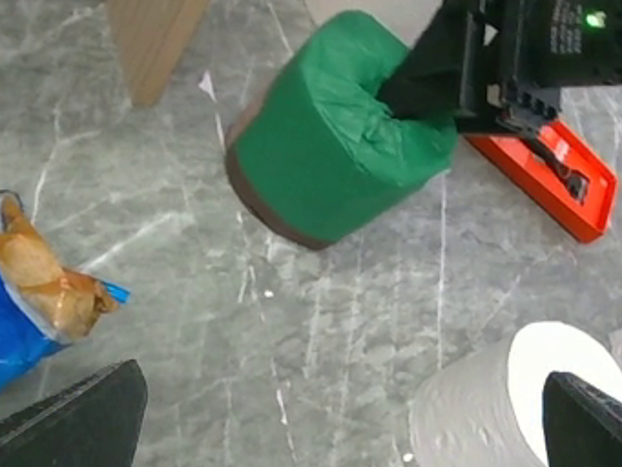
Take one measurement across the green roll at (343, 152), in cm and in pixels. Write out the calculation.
True size ~ 10.6 cm
Edges: (286, 67), (383, 212)
Apparent size = sqrt((383 - 286)**2 + (212 - 67)**2) = 174 px
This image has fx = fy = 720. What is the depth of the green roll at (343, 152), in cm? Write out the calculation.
Distance = focal length * true size / apparent size = 720 * 10.6 / 174 = 43.9 cm
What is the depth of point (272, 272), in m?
0.477
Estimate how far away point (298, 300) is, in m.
0.480
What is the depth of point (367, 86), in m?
0.430
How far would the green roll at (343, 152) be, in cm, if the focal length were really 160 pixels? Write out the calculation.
Distance = focal length * true size / apparent size = 160 * 10.6 / 174 = 9.7 cm
